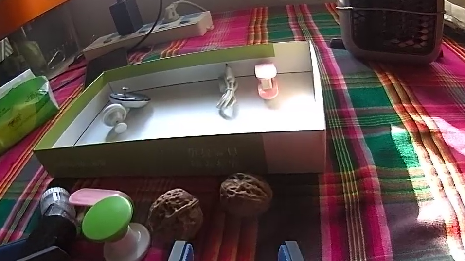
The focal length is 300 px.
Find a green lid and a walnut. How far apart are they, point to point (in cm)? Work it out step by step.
Green lid: at (106, 222), depth: about 15.7 cm
Walnut: at (247, 196), depth: about 16.3 cm
Gap in the image plane: about 8.0 cm
Depth gap = 16.3 - 15.7 = 0.6 cm
Straight-line distance = sqrt(gap in the image plane^2 + depth gap^2) = sqrt(8.0^2 + 0.6^2) = 8.0 cm
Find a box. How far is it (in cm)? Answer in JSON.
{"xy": [211, 145], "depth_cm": 18.9}
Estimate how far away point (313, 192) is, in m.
0.18
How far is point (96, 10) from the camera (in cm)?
58.8
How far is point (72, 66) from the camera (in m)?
0.54
